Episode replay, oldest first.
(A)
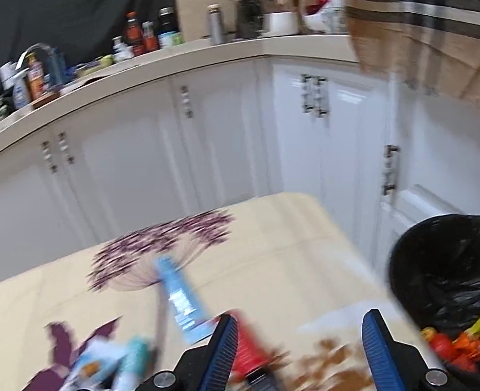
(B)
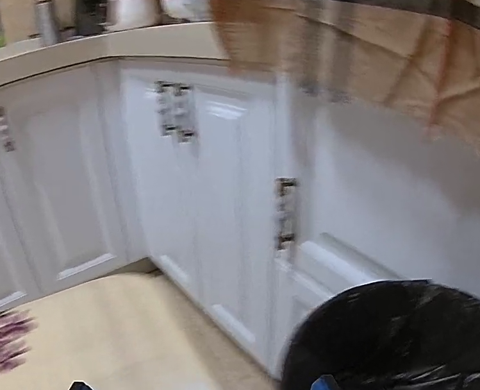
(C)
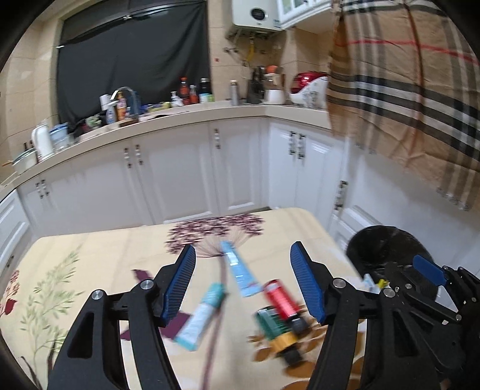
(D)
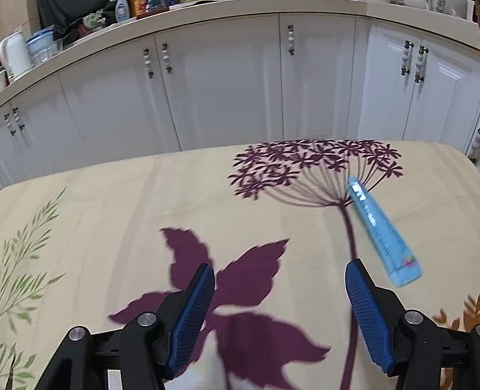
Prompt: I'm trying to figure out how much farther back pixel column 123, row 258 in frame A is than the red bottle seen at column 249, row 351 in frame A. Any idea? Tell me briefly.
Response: Approximately 0.143 m.

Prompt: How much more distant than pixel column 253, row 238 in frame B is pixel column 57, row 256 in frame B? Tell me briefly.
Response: It's 0.335 m deeper.

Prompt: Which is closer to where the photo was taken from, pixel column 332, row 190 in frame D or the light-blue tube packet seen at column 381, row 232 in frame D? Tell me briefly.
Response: The light-blue tube packet seen at column 381, row 232 in frame D, it seems.

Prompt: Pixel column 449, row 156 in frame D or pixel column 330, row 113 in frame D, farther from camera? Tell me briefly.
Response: Pixel column 330, row 113 in frame D, it's more distant.

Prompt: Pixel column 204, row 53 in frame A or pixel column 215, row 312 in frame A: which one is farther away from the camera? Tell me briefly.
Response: Pixel column 204, row 53 in frame A is further.

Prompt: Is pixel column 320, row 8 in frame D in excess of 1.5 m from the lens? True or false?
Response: False

